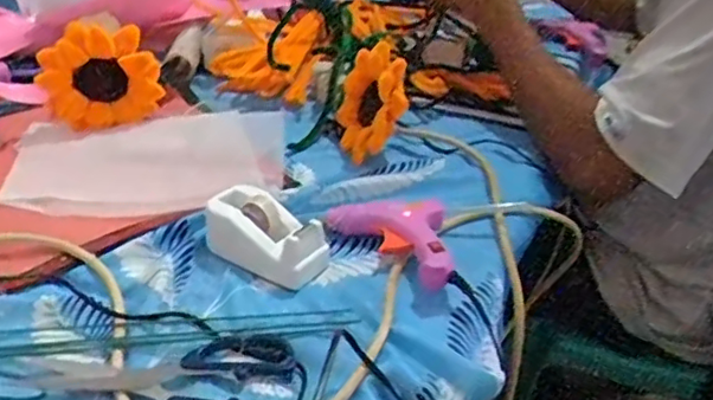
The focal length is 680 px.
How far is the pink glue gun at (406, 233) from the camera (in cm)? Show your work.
Edges: (328, 210), (445, 284)
Real span: about 11.6 cm
Apparent span = sqrt((445 - 328)^2 + (284 - 210)^2) = 138 px
Distance from the camera = focal length * real span / apparent span = 680 * 11.6 / 138 = 57.2 cm
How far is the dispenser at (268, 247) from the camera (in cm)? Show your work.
Edges: (206, 205), (327, 267)
Real span: about 11.1 cm
Apparent span = sqrt((327 - 206)^2 + (267 - 205)^2) = 136 px
Distance from the camera = focal length * real span / apparent span = 680 * 11.1 / 136 = 55.5 cm
